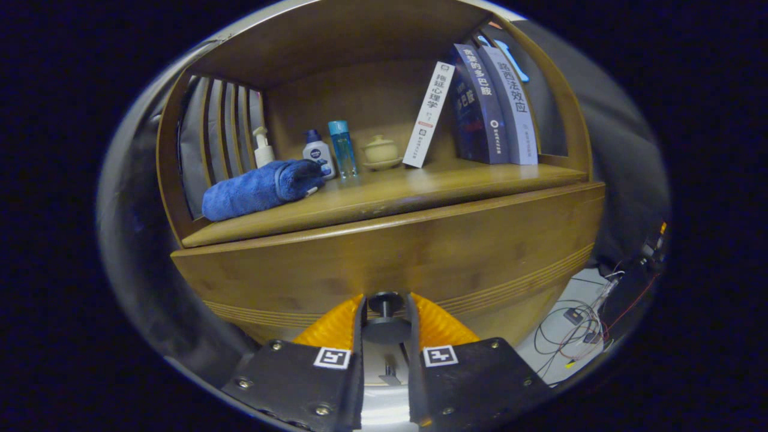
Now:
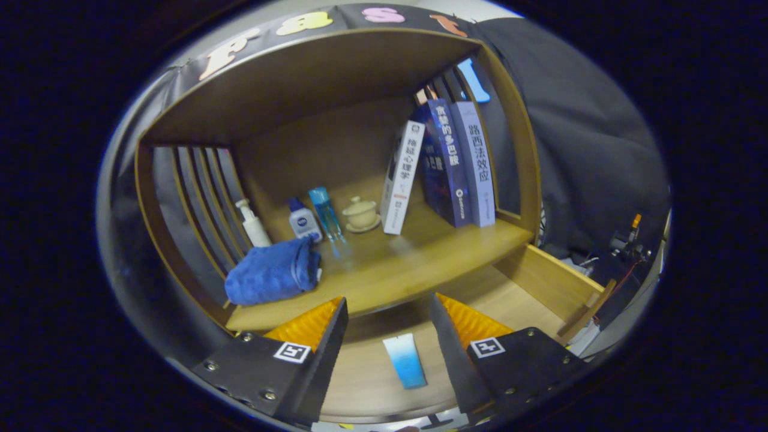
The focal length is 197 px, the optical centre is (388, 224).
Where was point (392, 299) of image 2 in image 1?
[387, 199]
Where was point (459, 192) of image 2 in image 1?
[494, 123]
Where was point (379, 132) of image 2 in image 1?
[413, 84]
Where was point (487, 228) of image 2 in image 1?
[528, 166]
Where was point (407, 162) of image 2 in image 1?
[435, 93]
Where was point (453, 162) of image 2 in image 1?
[485, 92]
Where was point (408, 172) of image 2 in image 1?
[436, 102]
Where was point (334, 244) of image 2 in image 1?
[345, 179]
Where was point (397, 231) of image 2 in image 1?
[418, 163]
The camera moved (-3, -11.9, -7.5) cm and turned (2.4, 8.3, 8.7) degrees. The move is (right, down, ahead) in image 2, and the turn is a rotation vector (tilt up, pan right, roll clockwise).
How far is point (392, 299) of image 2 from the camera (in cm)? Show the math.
Same point in image 1: (387, 199)
Lens distortion: too large to triangulate
Estimated depth ≈ 22.3 cm
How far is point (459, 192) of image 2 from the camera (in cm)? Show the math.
Same point in image 1: (494, 123)
Lens distortion: too large to triangulate
Estimated depth ≈ 32.7 cm
